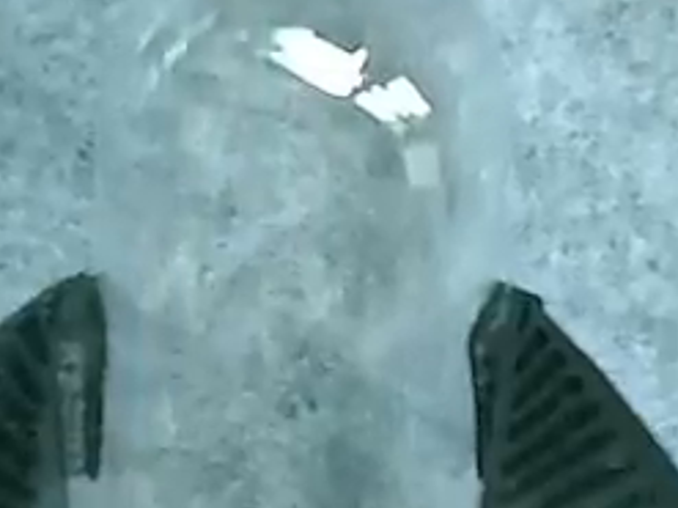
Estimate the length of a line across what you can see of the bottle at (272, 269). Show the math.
Real size: about 3.9 cm
Opposite edges: (104, 258), (484, 285)
Apparent size = sqrt((484 - 104)^2 + (285 - 258)^2) = 381 px
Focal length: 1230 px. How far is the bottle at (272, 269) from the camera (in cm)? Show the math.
Depth = focal length * real size / apparent size = 1230 * 3.9 / 381 = 12.6 cm
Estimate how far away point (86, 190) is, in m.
0.130
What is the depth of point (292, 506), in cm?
12.9
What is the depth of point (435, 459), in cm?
12.9
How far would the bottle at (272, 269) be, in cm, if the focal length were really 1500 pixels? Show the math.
Depth = focal length * real size / apparent size = 1500 * 3.9 / 381 = 15.4 cm
